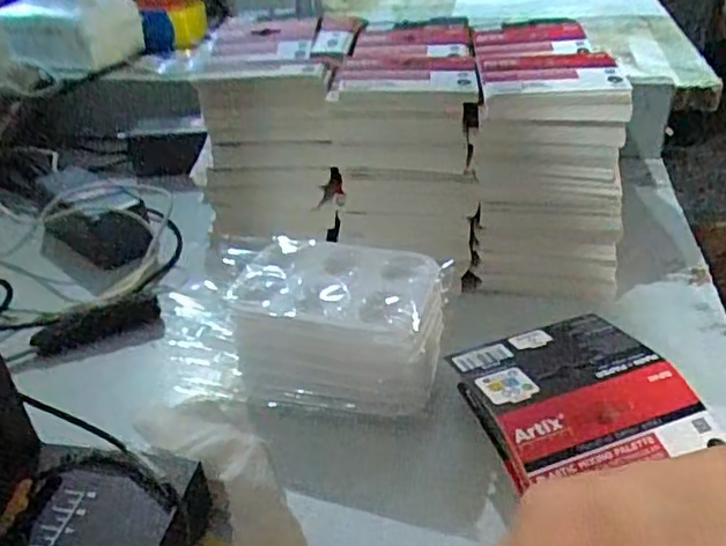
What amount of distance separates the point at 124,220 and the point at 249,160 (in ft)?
0.424

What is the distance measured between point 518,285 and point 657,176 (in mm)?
258

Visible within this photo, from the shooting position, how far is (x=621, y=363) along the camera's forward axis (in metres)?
0.349

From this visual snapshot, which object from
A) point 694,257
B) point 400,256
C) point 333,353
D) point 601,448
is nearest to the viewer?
point 601,448

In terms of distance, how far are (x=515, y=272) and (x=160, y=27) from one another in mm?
637

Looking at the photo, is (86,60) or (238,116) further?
(86,60)

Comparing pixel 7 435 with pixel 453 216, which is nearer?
pixel 7 435

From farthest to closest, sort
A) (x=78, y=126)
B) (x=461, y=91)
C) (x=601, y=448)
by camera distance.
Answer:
(x=78, y=126) > (x=461, y=91) > (x=601, y=448)

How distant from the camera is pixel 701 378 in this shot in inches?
16.93

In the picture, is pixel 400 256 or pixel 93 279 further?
pixel 93 279

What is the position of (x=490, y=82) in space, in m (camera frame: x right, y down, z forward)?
(0.090, -0.135, 0.470)

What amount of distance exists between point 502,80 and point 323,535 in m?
0.323

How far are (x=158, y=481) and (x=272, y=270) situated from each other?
157 mm

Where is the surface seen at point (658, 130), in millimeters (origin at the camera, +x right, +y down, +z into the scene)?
(307, -149, 691)

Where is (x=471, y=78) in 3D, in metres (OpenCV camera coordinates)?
(0.079, -0.142, 0.482)

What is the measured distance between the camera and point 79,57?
0.834m

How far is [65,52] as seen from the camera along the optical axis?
0.844 m

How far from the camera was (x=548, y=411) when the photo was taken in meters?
0.327

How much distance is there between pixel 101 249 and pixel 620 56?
2.007ft

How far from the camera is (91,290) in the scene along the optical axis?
55.0 cm

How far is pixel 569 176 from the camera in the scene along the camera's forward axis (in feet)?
1.548

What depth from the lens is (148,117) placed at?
2.442ft

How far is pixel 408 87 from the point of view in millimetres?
477
